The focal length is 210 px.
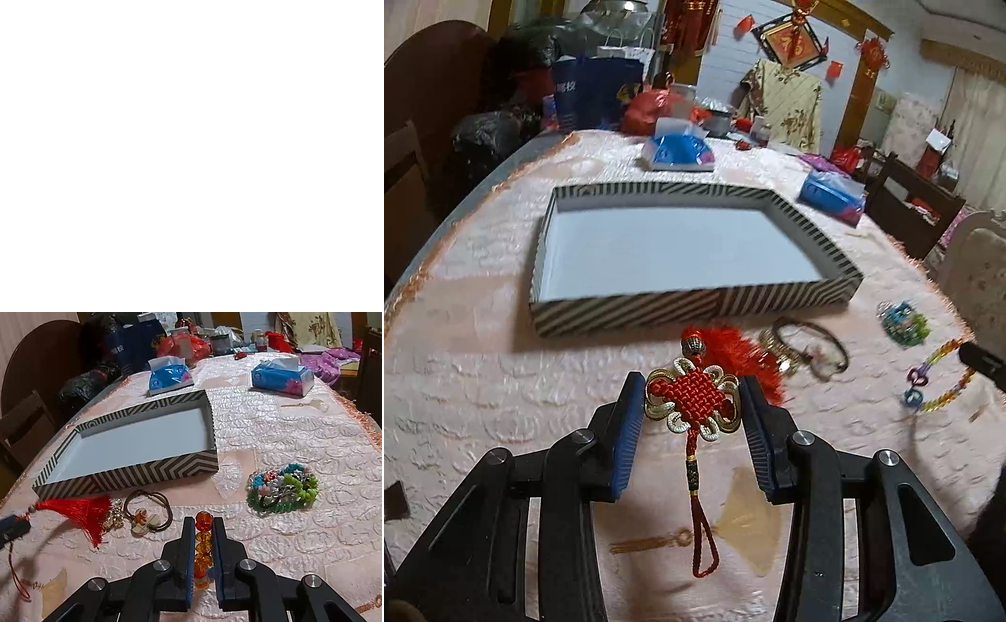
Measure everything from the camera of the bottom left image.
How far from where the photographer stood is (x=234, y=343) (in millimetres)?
836

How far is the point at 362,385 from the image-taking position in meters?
0.671

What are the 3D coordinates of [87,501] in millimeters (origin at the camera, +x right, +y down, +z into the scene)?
(-142, 47, 262)

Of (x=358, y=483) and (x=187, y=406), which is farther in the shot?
(x=187, y=406)

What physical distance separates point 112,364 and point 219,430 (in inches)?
47.16

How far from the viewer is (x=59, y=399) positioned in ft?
2.828

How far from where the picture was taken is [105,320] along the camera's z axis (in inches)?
42.55

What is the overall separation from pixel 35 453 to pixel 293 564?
1.056 m

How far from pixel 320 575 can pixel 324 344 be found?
3.129 metres

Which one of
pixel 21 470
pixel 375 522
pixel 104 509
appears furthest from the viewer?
pixel 21 470

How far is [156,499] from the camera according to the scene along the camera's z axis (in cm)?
26.2

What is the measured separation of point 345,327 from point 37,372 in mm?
3617

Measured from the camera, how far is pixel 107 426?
46.8 centimetres

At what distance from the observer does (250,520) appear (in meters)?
0.208

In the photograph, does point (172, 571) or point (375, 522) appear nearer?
point (172, 571)

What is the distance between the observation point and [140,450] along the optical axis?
364mm

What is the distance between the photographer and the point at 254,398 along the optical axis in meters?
0.430

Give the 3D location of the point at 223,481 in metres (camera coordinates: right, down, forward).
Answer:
(0.040, 0.018, 0.260)

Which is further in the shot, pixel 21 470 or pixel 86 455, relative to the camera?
pixel 21 470

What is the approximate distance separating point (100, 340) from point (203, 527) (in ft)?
5.073

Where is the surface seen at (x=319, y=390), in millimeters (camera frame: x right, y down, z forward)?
(304, -183, 411)

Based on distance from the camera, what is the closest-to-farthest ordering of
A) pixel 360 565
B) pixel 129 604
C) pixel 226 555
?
pixel 129 604 → pixel 226 555 → pixel 360 565

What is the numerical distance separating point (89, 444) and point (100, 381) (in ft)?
2.601
